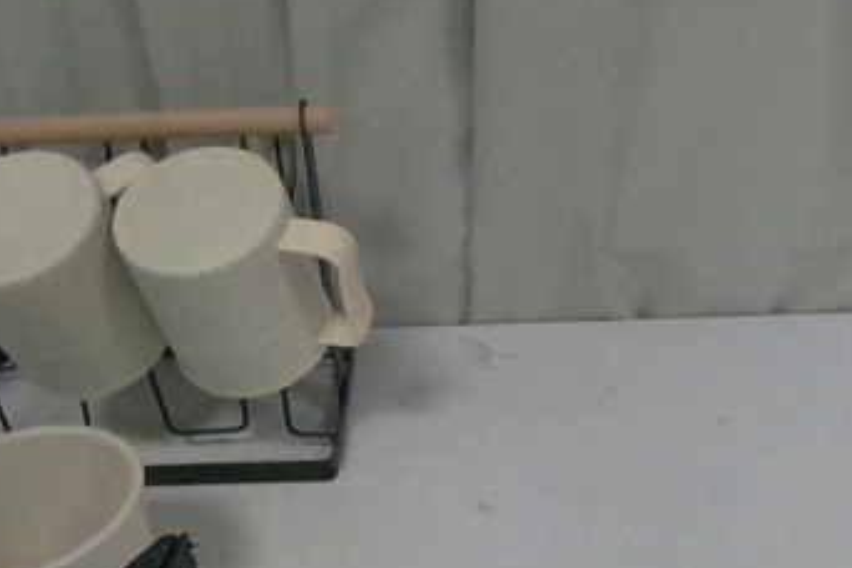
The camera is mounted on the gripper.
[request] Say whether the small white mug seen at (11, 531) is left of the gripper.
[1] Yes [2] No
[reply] 1
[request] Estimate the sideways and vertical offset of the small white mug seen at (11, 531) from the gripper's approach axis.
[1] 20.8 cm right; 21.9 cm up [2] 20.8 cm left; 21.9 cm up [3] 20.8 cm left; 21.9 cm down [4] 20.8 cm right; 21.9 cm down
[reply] 3
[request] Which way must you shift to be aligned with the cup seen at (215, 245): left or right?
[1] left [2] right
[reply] 1
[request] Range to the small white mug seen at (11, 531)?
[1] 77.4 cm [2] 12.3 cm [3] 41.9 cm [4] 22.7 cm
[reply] 3
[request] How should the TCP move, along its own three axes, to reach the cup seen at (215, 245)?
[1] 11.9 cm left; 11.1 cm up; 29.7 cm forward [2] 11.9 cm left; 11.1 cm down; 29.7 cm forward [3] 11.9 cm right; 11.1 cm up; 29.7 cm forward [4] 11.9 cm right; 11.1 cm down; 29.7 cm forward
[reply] 2
